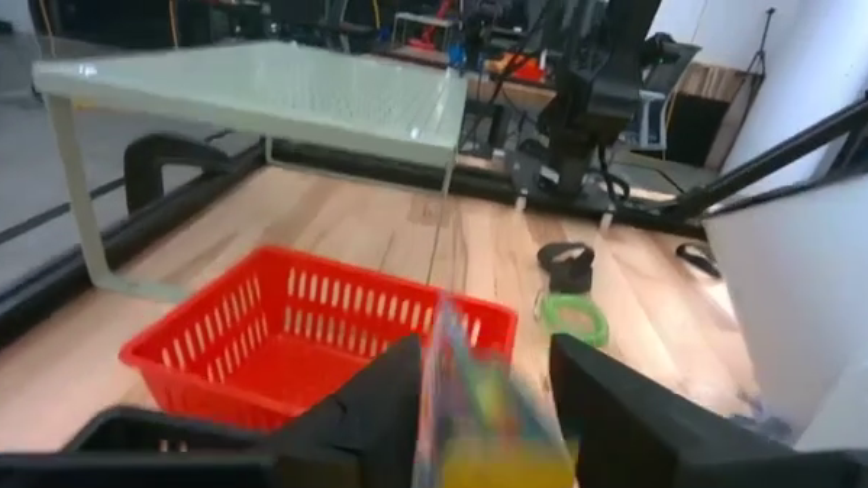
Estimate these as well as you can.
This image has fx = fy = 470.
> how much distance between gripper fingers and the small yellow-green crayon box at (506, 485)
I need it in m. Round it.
0.04 m
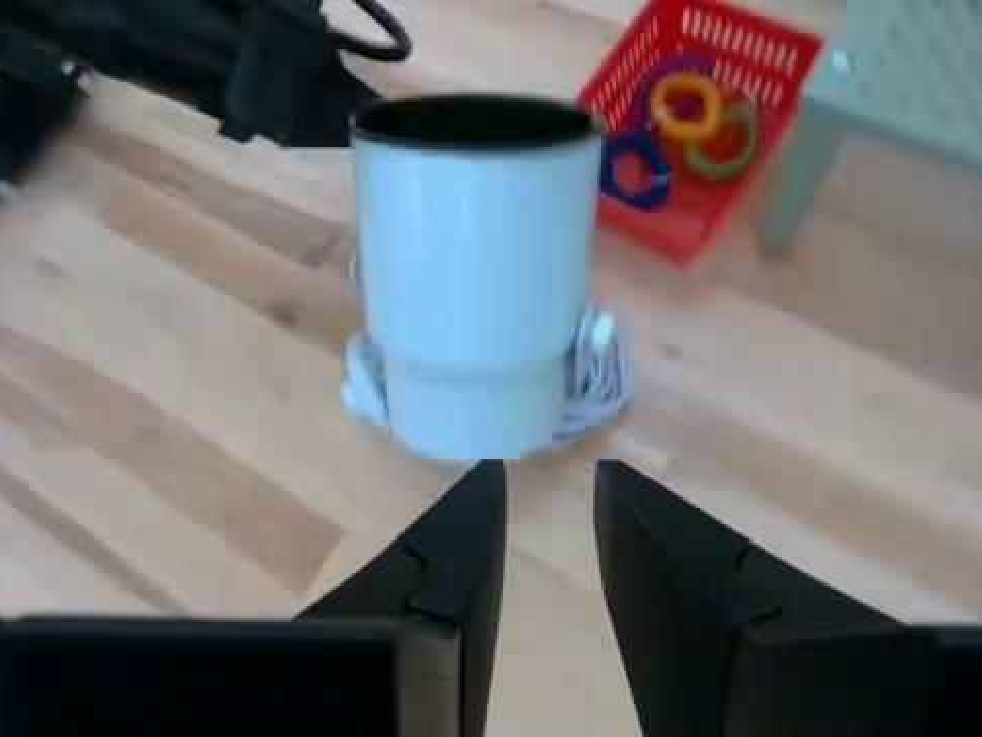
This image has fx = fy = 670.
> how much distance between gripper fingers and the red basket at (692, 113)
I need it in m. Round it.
0.39 m
